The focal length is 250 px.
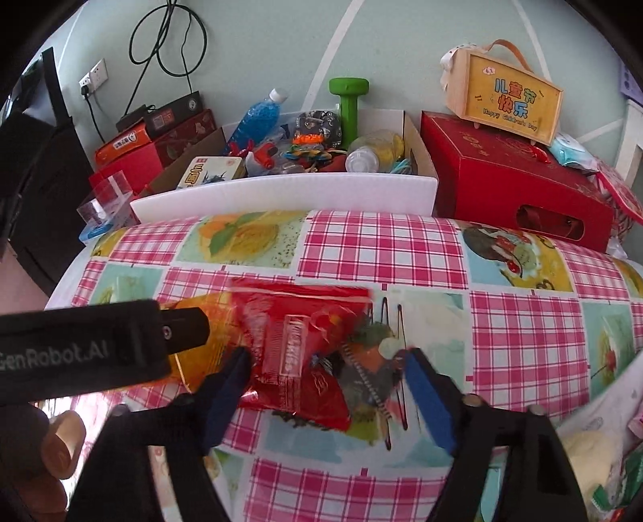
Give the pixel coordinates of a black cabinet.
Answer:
(36, 160)

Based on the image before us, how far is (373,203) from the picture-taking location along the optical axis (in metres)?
0.22

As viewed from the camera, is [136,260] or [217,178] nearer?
[136,260]

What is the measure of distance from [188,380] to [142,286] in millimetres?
143

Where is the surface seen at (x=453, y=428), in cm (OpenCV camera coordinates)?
(4.1, 4.6, 6.1)

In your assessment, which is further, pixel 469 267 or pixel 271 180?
pixel 271 180

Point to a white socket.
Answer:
[93, 77]

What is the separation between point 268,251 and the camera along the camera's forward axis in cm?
19.4

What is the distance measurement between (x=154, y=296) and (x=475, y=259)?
27.5cm

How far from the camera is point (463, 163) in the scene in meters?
0.23

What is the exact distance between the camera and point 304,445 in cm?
11.9

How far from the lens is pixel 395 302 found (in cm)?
16.1

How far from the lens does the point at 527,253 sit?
0.17 meters

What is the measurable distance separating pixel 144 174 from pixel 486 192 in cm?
57.1

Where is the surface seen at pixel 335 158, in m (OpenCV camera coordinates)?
(0.015, -0.194, 0.347)

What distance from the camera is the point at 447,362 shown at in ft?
0.45

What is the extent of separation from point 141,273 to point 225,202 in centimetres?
12.0

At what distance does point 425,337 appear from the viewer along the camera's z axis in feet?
0.48

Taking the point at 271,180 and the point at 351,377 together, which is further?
the point at 271,180
